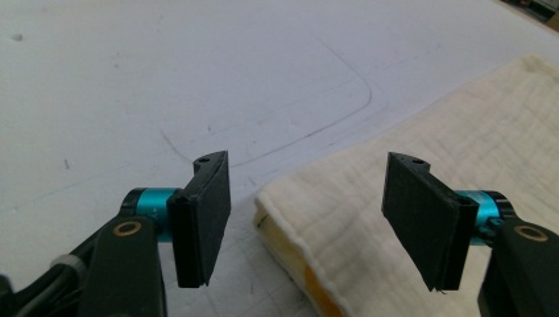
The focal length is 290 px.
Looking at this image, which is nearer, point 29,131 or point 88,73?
point 29,131

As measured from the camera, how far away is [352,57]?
0.744 ft

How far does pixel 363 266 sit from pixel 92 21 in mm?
221

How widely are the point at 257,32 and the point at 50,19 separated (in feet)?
0.446

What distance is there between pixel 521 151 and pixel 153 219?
0.238 m

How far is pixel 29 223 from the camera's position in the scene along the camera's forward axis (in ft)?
0.357

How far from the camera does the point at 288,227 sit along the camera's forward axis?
0.116 meters

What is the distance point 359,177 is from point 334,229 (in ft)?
0.120

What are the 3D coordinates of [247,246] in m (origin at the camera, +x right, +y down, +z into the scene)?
(-0.014, 0.037, 0.120)

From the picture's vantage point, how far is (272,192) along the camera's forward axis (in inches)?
4.93

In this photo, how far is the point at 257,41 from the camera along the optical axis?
0.214 metres

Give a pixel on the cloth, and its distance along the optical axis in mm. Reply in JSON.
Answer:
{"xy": [368, 198], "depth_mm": 131}

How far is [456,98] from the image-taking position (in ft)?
0.730

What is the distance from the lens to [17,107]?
139 millimetres

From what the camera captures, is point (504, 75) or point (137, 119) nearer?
point (137, 119)

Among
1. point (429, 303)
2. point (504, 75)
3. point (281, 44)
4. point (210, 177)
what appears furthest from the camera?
point (504, 75)

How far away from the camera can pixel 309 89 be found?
0.192 meters

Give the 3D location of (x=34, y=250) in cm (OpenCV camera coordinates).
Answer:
(-8.9, 3.3, 10.4)
